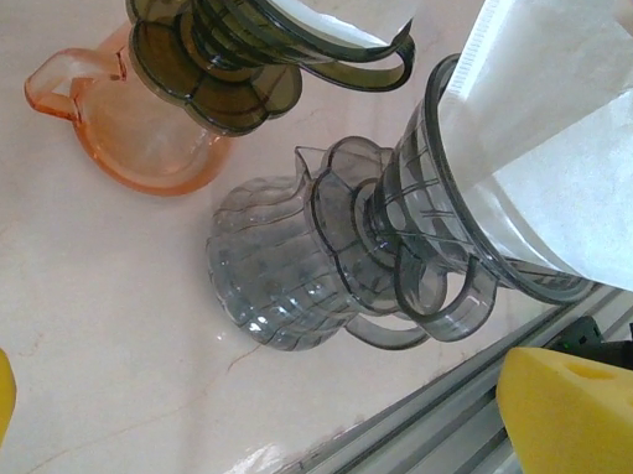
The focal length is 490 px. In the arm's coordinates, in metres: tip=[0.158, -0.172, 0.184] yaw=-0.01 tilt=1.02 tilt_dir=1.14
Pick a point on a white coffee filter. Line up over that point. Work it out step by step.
White coffee filter: pixel (558, 142)
Spot straight below the gripper: (52, 401)
Gap right in the picture ≈ 0.104 m
Gap up in the picture ≈ 0.072 m
Picture right, in the arm's axes = (cos(yaw), sin(yaw)) = (cos(-0.01), sin(-0.01)) = (1.000, -0.010)
Picture up, in the arm's axes = (-sin(yaw), cos(yaw)) = (0.010, 1.000)
Move = gap right * picture right + gap up * picture up = 0.104 * (1.000, -0.010) + 0.072 * (0.010, 1.000) = (0.105, 0.071) m
Goal = tip + move = (0.158, -0.172) + (0.105, 0.071) = (0.263, -0.101) m
Length of the move = sqrt(0.105^2 + 0.071^2) = 0.127 m
Lined up before the move (within 0.02 m)? 0.127 >= 0.02, so no
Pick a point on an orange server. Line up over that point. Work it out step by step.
Orange server: pixel (129, 136)
Spot straight below the gripper: (52, 401)
Gap right in the picture ≈ 0.018 m
Gap up in the picture ≈ 0.142 m
Picture right, in the arm's axes = (cos(yaw), sin(yaw)) = (cos(-0.01), sin(-0.01)) = (1.000, -0.010)
Picture up, in the arm's axes = (-sin(yaw), cos(yaw)) = (0.010, 1.000)
Move = gap right * picture right + gap up * picture up = 0.018 * (1.000, -0.010) + 0.142 * (0.010, 1.000) = (0.019, 0.142) m
Goal = tip + move = (0.158, -0.172) + (0.019, 0.142) = (0.177, -0.030) m
Length of the move = sqrt(0.019^2 + 0.142^2) = 0.143 m
Lined up before the move (within 0.02 m)? 0.143 >= 0.02, so no
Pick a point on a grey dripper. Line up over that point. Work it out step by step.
Grey dripper: pixel (446, 265)
Spot straight below the gripper: (52, 401)
Gap right in the picture ≈ 0.109 m
Gap up in the picture ≈ 0.045 m
Picture right, in the arm's axes = (cos(yaw), sin(yaw)) = (cos(-0.01), sin(-0.01)) = (1.000, -0.010)
Picture up, in the arm's axes = (-sin(yaw), cos(yaw)) = (0.010, 1.000)
Move = gap right * picture right + gap up * picture up = 0.109 * (1.000, -0.010) + 0.045 * (0.010, 1.000) = (0.109, 0.044) m
Goal = tip + move = (0.158, -0.172) + (0.109, 0.044) = (0.267, -0.128) m
Length of the move = sqrt(0.109^2 + 0.044^2) = 0.118 m
Lined up before the move (within 0.02 m)? 0.118 >= 0.02, so no
